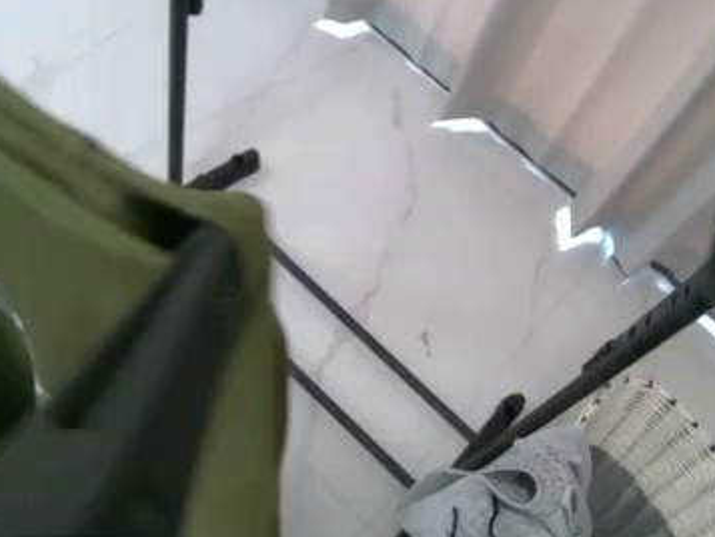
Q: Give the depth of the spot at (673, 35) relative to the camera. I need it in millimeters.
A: About 1177 mm
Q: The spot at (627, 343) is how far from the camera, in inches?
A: About 26.8 in
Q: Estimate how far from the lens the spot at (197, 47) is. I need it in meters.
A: About 1.526 m
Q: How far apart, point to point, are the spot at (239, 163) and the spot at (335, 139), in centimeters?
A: About 25.3 cm
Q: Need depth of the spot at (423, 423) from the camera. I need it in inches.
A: About 46.1 in
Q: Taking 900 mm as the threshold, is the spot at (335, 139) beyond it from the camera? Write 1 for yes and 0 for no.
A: 1
